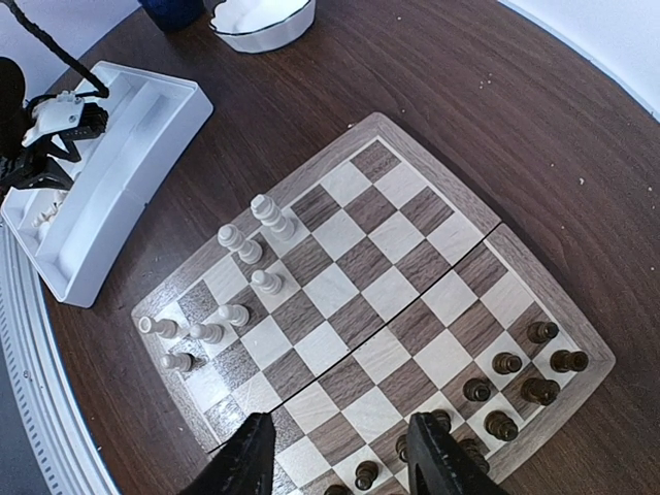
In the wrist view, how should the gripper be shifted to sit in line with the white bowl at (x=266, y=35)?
8.1 cm to the left; 16.6 cm up
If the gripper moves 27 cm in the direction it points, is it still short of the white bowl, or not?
Yes
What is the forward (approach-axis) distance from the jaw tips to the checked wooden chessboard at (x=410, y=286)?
14.5 cm
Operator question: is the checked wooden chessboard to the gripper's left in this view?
No
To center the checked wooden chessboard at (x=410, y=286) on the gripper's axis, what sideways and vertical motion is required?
5.0 cm to the right; 3.5 cm down
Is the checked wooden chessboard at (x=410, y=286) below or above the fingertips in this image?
Above
